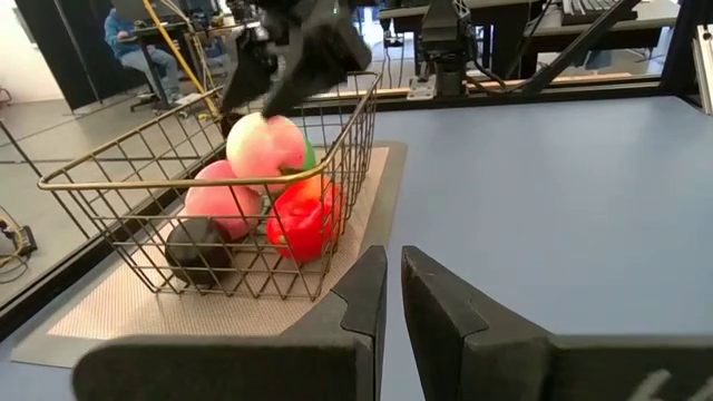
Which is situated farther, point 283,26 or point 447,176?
point 447,176

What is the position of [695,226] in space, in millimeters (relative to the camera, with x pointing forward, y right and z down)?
(328, 309, 20)

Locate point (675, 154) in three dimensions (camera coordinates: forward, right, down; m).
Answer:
(0.445, 0.394, -0.063)

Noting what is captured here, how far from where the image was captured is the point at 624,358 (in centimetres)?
3.4

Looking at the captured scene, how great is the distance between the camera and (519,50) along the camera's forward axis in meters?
0.91

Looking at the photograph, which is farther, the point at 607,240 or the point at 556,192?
the point at 556,192

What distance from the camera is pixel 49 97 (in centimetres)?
488.7

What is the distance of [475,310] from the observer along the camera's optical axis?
67 millimetres

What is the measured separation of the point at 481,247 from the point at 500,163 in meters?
0.18

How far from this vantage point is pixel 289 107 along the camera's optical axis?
33.1 centimetres

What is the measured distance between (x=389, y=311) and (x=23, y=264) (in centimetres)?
263.6

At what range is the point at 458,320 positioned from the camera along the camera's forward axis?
0.06 metres

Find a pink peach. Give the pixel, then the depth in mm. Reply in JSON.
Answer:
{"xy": [265, 147], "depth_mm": 346}

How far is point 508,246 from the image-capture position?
333 millimetres

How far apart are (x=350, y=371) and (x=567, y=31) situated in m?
1.15

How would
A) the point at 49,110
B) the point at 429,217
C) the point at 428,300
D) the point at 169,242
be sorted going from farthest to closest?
the point at 49,110 → the point at 429,217 → the point at 169,242 → the point at 428,300

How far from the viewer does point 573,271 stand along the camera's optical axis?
0.30 metres

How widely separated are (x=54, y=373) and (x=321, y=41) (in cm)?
33.3
